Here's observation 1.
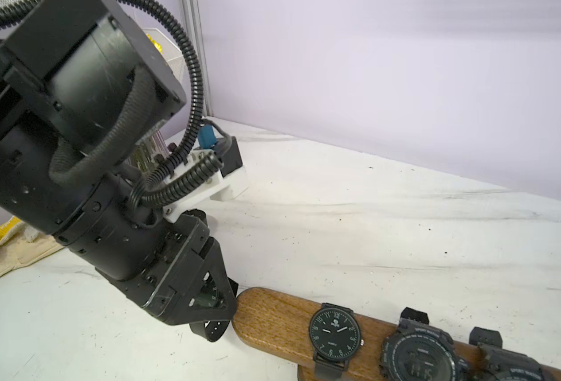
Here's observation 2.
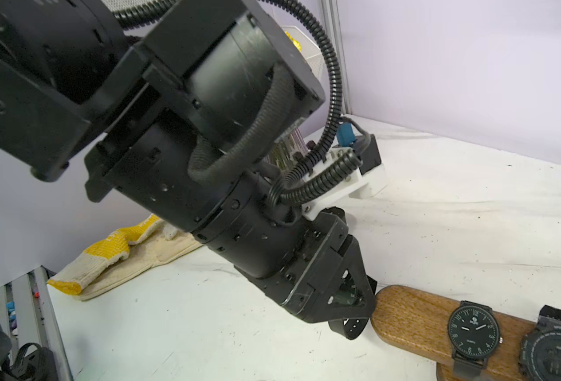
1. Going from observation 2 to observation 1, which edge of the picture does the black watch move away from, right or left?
right
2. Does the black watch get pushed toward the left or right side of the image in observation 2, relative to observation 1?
right
